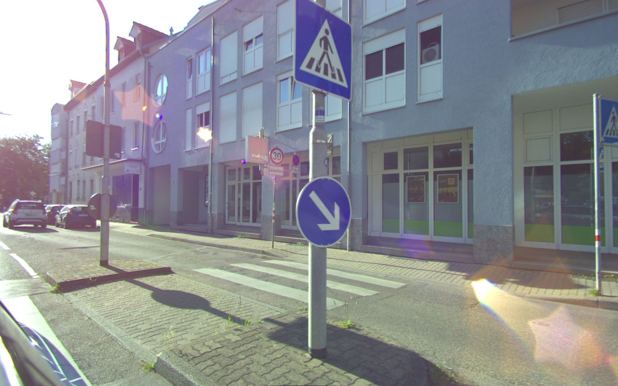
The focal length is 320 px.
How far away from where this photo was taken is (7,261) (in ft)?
45.0

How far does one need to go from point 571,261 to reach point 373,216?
5421mm

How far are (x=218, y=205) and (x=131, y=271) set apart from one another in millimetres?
5157

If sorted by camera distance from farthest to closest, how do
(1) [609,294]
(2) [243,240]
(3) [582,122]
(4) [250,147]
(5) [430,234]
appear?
(2) [243,240], (4) [250,147], (5) [430,234], (3) [582,122], (1) [609,294]

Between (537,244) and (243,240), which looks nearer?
(537,244)

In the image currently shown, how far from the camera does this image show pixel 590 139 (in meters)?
7.95

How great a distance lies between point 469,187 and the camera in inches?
370

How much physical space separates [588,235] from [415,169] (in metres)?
5.10

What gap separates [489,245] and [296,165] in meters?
6.69

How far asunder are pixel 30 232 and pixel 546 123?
25.1 meters

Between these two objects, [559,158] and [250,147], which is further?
[250,147]

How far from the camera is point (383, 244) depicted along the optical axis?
1118cm

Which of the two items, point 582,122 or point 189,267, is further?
point 189,267

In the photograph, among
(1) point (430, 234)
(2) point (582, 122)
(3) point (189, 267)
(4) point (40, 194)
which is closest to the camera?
(2) point (582, 122)

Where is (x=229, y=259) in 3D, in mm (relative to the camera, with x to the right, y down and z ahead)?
(-3156, 2732, 13450)

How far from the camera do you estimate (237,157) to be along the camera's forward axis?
47.2ft

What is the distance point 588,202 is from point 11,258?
21772 millimetres

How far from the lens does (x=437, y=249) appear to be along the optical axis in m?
9.92

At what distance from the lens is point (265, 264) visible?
1181 cm

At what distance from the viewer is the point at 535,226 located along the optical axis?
8.65 metres

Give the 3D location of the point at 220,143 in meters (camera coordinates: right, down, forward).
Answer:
(-4.00, -2.25, 15.42)

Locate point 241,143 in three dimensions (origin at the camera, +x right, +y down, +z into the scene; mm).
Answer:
(-2764, -2079, 14256)

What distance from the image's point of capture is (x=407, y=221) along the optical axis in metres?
10.7
